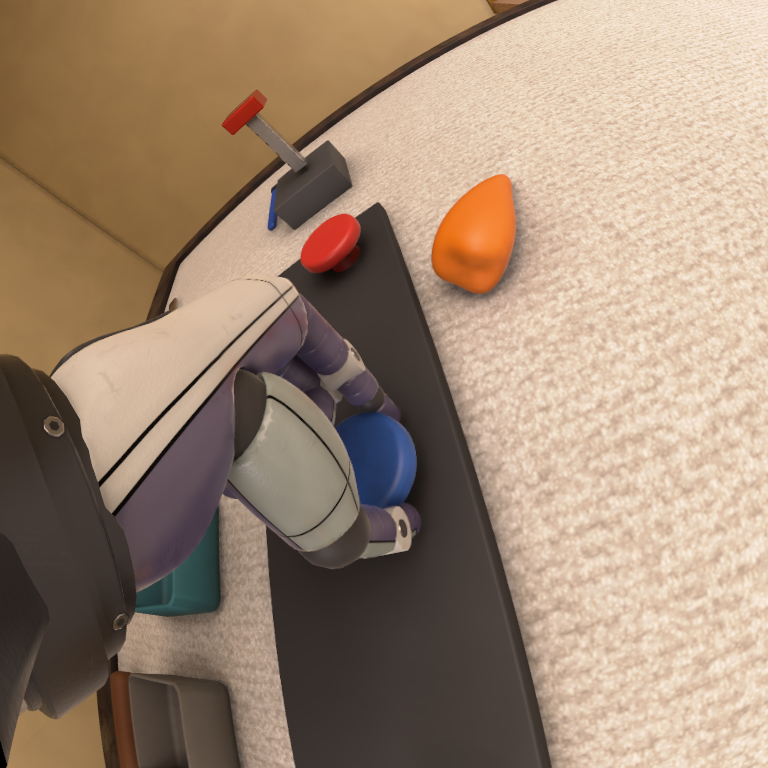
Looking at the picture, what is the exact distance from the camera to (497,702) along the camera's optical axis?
4.38 inches

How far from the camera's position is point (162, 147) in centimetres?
150.4

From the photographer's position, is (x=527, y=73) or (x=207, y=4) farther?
(x=207, y=4)

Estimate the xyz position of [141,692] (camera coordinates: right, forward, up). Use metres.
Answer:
(-0.186, 0.198, -0.236)

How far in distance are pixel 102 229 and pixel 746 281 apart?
2536 millimetres

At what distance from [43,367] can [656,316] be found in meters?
1.852

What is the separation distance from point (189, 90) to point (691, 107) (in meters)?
1.968

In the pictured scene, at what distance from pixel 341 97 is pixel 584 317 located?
6.245 feet

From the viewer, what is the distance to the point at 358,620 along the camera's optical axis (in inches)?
6.31

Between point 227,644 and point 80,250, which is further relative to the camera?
point 80,250

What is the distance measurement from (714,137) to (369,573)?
0.333 m

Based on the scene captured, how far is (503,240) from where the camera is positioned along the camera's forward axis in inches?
7.45

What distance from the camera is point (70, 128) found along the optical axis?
123.8cm

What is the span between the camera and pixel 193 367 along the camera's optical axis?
68 mm

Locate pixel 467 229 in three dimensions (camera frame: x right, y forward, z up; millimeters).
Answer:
(42, 188, 78)

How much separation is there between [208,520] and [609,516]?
0.141m

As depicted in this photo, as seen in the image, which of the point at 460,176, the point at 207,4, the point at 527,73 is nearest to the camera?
the point at 460,176

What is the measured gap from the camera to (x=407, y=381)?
0.206 m

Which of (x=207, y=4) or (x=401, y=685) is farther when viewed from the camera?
(x=207, y=4)

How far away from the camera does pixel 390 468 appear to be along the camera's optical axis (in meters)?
0.156

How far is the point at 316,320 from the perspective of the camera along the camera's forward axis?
0.139 metres

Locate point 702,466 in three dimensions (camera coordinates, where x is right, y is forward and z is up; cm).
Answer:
(12.4, 11.7, -3.2)

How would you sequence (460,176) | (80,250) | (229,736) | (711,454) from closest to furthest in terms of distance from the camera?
(711,454), (229,736), (460,176), (80,250)
